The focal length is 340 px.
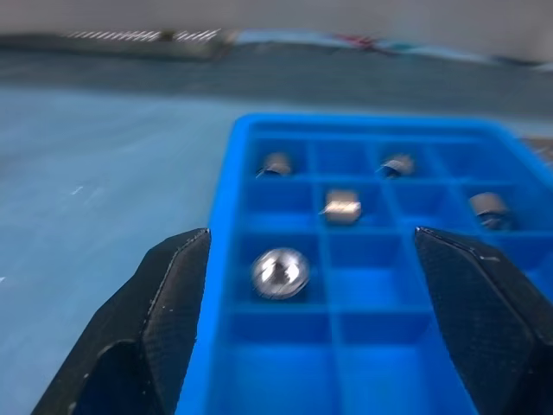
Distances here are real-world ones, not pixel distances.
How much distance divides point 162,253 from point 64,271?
0.599ft

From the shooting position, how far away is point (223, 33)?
61.6 cm

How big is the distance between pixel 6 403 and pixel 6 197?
190mm

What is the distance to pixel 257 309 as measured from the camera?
0.548 ft

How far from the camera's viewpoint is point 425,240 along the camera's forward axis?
0.318ft

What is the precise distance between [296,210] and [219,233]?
93mm

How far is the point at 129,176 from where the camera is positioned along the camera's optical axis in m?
0.308

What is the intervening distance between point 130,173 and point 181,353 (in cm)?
27.0

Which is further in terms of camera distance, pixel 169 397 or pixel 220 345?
pixel 220 345

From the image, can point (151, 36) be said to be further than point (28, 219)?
Yes

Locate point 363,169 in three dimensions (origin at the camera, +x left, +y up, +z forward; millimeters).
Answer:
(-73, 34, 289)

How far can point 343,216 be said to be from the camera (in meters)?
0.232

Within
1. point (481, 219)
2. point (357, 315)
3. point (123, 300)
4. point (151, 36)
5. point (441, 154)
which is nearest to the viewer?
point (123, 300)

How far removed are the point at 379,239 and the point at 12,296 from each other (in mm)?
228

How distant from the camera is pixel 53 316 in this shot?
0.634ft

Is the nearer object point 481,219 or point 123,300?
point 123,300

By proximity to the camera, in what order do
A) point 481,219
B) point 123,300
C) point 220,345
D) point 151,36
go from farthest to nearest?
point 151,36 → point 481,219 → point 220,345 → point 123,300

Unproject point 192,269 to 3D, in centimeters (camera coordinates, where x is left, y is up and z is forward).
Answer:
(2.1, -1.5, 8.5)

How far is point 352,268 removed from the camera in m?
0.216

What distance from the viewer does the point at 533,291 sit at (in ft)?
0.216

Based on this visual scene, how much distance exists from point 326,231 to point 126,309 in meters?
0.159

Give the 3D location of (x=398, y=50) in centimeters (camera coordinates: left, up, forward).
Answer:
(-22.9, 30.3, 63.8)

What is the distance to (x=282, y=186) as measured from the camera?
0.255m
